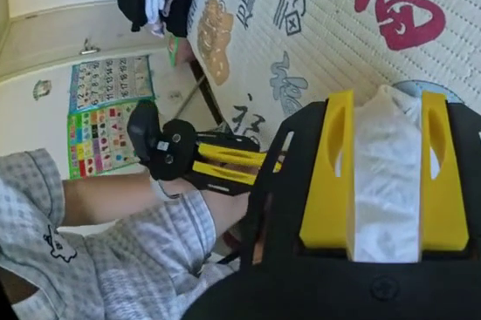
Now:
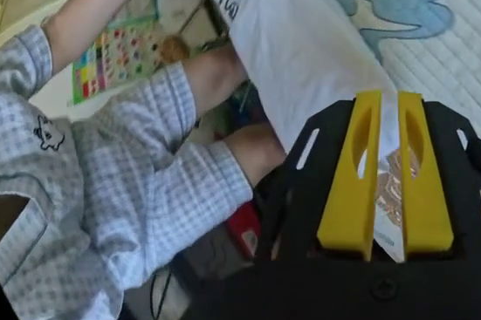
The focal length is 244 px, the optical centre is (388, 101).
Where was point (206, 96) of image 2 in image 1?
[225, 215]
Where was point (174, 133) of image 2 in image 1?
[195, 254]
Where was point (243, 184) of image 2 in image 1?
hidden
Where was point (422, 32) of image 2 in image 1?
hidden
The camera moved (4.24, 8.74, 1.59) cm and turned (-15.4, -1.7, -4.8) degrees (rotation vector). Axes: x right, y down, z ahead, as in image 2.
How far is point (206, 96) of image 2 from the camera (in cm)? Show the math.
Same point in image 1: (225, 215)
Lens distortion: too large to triangulate
Depth by eye ≈ 35.3 cm
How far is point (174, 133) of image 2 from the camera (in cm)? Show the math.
Same point in image 1: (195, 254)
Lens distortion: too large to triangulate
Depth by eye ≈ 30.8 cm
